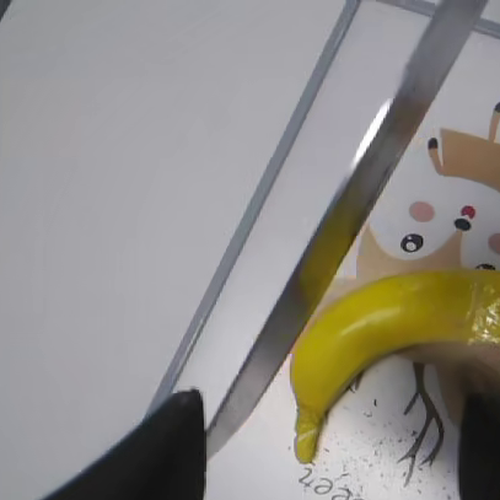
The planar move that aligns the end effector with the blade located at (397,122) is 3.8 centimeters to the right and 3.7 centimeters up.
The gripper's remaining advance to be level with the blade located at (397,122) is 23.4 centimeters.
